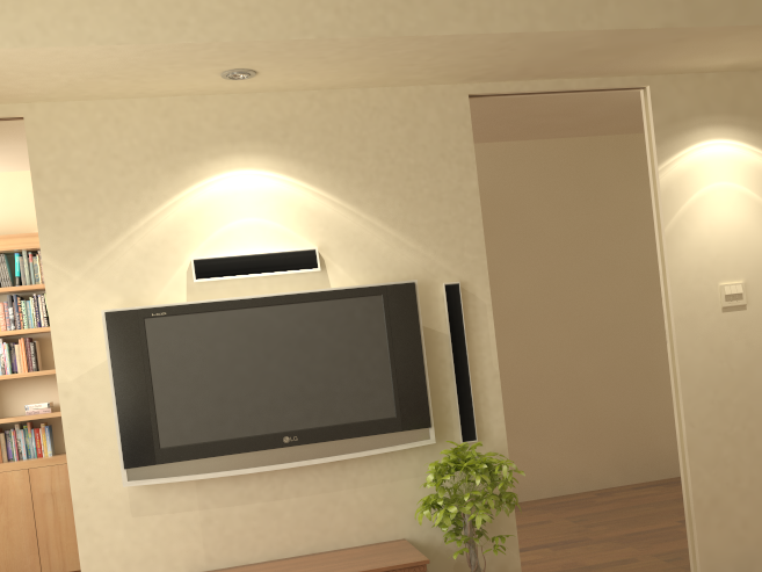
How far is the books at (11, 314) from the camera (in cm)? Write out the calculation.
Opposite edges: (10, 294), (11, 330)
Actual size ≈ 25.1 cm
Apparent size = √((11 − 10)² + (330 − 294)²) = 36 px
Focal length ≈ 1030 px
Distance from the camera = focal length × actual size / apparent size = 1030 × 25.1 / 36 = 718.1 cm
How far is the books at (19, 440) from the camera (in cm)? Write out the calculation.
Opposite edges: (18, 423), (21, 460)
Actual size ≈ 25.9 cm
Apparent size = √((21 − 18)² + (460 − 423)²) = 37 px
Distance from the camera = focal length × actual size / apparent size = 1030 × 25.9 / 37 = 721.0 cm
